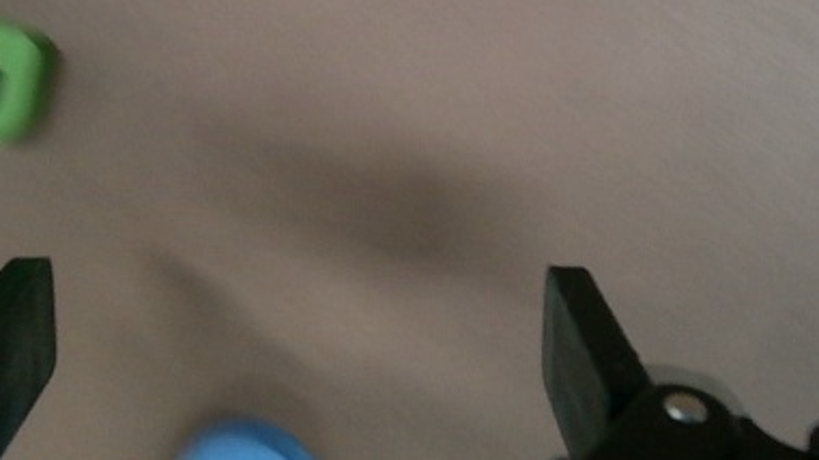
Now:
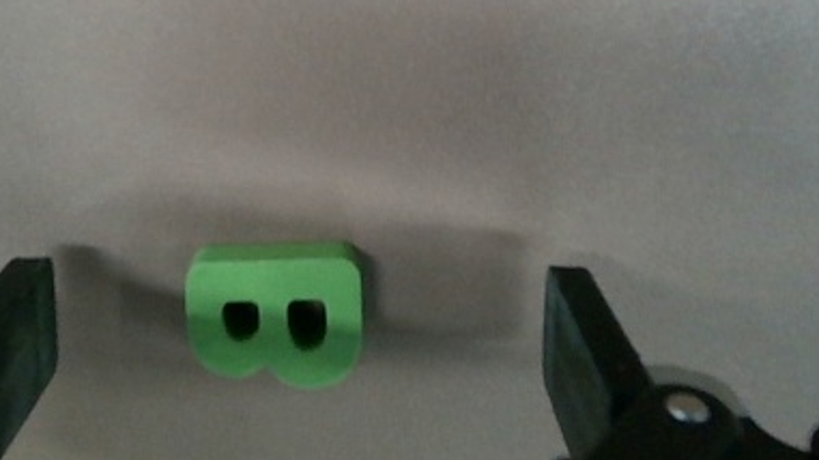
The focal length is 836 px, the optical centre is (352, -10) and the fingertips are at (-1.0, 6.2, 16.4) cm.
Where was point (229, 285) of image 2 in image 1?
out of view
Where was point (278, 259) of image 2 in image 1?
out of view
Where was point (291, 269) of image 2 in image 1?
out of view
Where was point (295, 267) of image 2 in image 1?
out of view
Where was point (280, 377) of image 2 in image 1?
out of view
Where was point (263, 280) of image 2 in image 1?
out of view
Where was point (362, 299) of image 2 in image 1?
[40, 80]
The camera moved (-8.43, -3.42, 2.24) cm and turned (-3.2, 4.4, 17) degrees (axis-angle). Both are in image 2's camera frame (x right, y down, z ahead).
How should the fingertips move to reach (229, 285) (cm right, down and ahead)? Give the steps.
Match in image 1: out of view, so can't triangulate
Depth by eye ≈ 14.5 cm
Right of the camera = (x − centre x) × depth ÷ focal length = (229 − 352) × 14.5 ÷ 836 = -2.1 cm
Down from the camera = (y − centre y) × depth ÷ focal length = (285 − (-10)) × 14.5 ÷ 836 = 5.1 cm
Offset = (right, down, depth) − fingertips = (-2.1, 5.1, 14.5) − (-1.0, 6.2, 16.4) = (-1.1, -1.1, -1.9) cm
Between the fingers? maybe
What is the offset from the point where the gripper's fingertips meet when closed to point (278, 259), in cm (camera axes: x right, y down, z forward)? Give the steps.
Match in image 1: out of view, so can't triangulate
Depth by eye ≈ 14.7 cm
Right of the camera = (x − centre x) × depth ÷ focal length = (278 − 352) × 14.7 ÷ 836 = -1.3 cm
Down from the camera = (y − centre y) × depth ÷ focal length = (259 − (-10)) × 14.7 ÷ 836 = 4.7 cm
Offset = (right, down, depth) − fingertips = (-1.3, 4.7, 14.7) − (-1.0, 6.2, 16.4) = (-0.3, -1.5, -1.7) cm
Between the fingers? maybe
